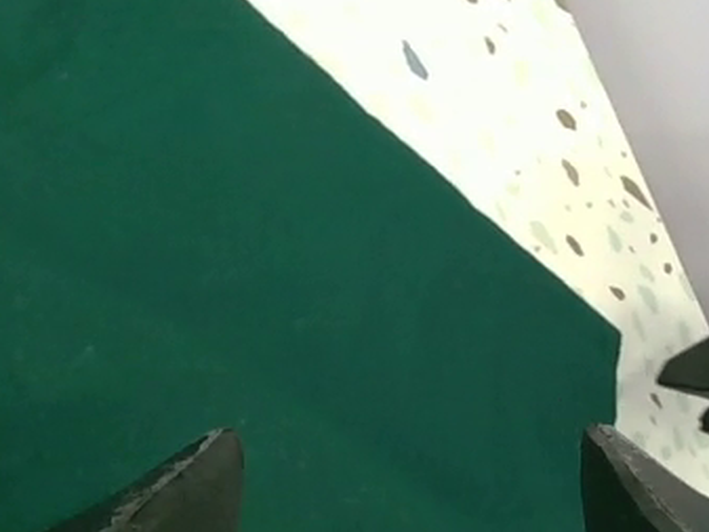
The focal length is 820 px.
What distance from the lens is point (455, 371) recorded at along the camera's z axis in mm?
312

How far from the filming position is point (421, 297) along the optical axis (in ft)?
1.040

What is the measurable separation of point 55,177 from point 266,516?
0.364ft

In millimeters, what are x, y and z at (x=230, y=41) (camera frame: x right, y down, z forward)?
(-44, -81, 306)

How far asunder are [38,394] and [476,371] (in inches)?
6.56

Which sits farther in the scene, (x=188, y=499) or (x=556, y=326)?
(x=556, y=326)

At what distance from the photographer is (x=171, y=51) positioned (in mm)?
286

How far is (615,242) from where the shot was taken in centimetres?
44.6

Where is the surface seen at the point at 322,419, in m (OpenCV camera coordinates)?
(-0.010, 0.049, 0.262)

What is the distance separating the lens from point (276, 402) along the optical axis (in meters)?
0.254

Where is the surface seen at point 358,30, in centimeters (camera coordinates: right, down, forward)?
(0.3, -10.2, 36.5)

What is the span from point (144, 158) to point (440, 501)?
0.148m

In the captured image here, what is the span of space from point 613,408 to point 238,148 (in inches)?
8.27

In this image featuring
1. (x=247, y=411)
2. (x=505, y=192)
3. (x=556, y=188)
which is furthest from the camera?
(x=556, y=188)

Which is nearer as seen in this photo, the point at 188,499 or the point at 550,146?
the point at 188,499

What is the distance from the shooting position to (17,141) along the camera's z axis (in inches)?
9.30

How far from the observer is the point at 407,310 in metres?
0.308

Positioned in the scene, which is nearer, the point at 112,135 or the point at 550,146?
the point at 112,135

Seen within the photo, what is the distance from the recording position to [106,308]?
0.760 ft

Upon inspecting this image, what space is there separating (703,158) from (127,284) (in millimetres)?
407

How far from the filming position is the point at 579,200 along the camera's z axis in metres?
0.438

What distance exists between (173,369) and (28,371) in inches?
1.54

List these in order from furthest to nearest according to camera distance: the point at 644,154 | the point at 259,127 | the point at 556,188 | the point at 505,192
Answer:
the point at 644,154 → the point at 556,188 → the point at 505,192 → the point at 259,127
